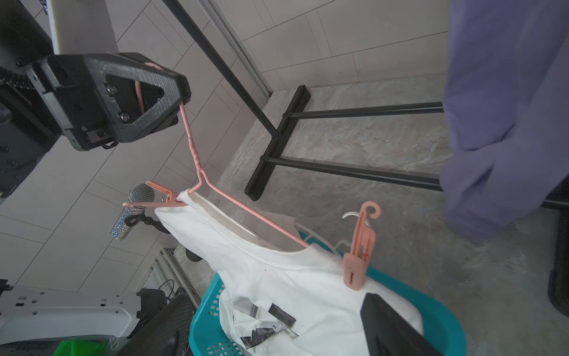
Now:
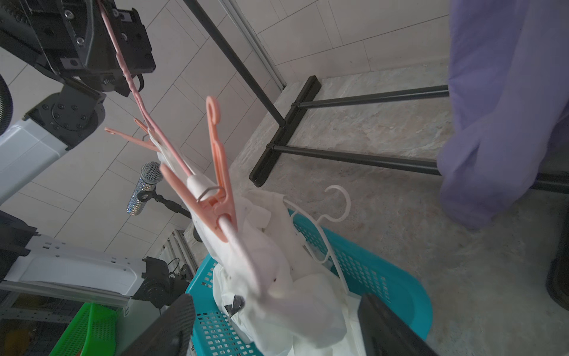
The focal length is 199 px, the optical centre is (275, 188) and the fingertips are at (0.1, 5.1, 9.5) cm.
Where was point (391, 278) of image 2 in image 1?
[418, 304]
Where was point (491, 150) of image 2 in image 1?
[505, 178]
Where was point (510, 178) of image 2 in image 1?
[520, 204]
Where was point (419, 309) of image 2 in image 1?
[452, 338]
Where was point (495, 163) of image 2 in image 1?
[506, 189]
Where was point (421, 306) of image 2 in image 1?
[454, 334]
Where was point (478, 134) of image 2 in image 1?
[489, 161]
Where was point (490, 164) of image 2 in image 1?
[501, 190]
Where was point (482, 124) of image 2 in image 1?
[493, 152]
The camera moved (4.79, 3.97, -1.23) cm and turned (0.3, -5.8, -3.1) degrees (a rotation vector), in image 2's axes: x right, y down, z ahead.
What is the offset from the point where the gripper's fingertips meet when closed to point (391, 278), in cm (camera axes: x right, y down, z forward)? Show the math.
Same point in image 1: (418, 304)
Lens distortion: small
With the camera's turn undone = (418, 304) rotated by (-0.3, 5.8, 3.1) degrees = (444, 324)
Shift in x = 444 - 391 = 53 px
Pixels from centre = 444 - 275 = 169 px
Depth = (focal length * move right - pixels from centre * move ahead) / shift = (199 * 4.79 - 169 * (-1.23)) / 53 = (953.21 - (-207.87)) / 53 = 1161.08 / 53 = 21.9 cm
Right of the camera ~ 12.8 cm
Down from the camera ~ 9.2 cm
From the fingertips = (right, down, depth) - fingertips = (12.8, 9.2, 21.9) - (0.1, 5.1, 9.5) = (12.7, 4.1, 12.4) cm
If I closed now, would that point be between the fingertips? no
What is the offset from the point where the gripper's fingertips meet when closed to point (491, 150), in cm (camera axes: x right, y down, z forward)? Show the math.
Same point in image 1: (505, 178)
Lens distortion: small
With the camera's turn undone = (505, 178) rotated by (-0.3, 5.8, 3.1) degrees = (559, 193)
Shift in x = 559 - 491 = 68 px
Pixels from centre = 559 - 275 = 284 px
Depth = (focal length * move right - pixels from centre * move ahead) / shift = (199 * 4.79 - 284 * (-1.23)) / 68 = (953.21 - (-349.32)) / 68 = 1302.53 / 68 = 19.2 cm
Right of the camera ~ 20.9 cm
Down from the camera ~ -3.4 cm
From the fingertips = (right, down, depth) - fingertips = (20.9, -3.4, 19.2) - (0.1, 5.1, 9.5) = (20.8, -8.5, 9.7) cm
If I closed now, would that point be between the fingertips? no
